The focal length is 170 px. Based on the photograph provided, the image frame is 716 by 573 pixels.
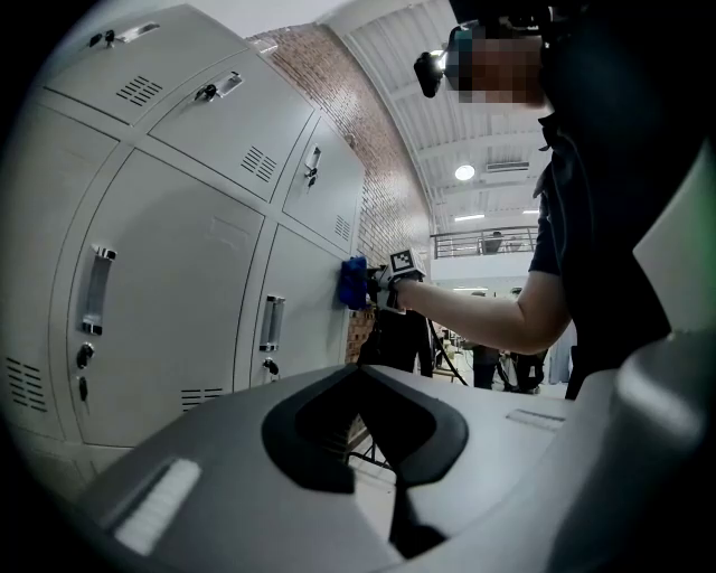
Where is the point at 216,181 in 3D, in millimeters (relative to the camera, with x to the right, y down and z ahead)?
(-236, -172, 205)

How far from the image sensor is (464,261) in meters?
4.337

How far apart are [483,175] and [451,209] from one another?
1460 mm

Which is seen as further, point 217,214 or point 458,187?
point 458,187

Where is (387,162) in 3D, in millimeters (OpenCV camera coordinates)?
(454, -1891, 2261)

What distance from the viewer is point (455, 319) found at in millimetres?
331

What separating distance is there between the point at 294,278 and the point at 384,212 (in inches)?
75.82

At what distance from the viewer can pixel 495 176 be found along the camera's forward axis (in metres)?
3.437

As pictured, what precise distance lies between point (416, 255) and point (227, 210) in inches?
16.46

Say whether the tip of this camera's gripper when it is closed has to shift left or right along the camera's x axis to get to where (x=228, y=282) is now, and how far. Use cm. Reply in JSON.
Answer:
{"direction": "left", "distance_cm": 21.8}

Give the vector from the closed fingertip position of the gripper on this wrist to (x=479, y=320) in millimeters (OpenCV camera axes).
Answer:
(240, 20, 188)

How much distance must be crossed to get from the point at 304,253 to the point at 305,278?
0.058m

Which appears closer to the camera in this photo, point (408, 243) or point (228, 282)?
point (228, 282)

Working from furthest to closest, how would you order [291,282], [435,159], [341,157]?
[435,159], [341,157], [291,282]

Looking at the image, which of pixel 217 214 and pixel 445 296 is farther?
pixel 445 296

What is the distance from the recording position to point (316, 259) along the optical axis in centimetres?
40.8

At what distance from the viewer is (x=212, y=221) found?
20.8 centimetres

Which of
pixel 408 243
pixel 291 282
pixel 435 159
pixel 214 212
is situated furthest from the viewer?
pixel 435 159

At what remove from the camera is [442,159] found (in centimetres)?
359.7

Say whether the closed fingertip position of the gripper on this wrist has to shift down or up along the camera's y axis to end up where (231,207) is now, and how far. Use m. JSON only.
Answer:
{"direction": "up", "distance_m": 0.185}

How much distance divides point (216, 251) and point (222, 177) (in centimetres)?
13.1

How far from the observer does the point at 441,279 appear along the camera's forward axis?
4.644 meters

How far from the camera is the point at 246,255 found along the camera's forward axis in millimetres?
262

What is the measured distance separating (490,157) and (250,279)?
5.690 meters

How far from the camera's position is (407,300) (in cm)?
40.2

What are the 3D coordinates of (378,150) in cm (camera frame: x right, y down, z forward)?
(28.8, -189.4, 200.1)

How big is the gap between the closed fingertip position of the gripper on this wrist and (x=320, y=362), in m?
0.340
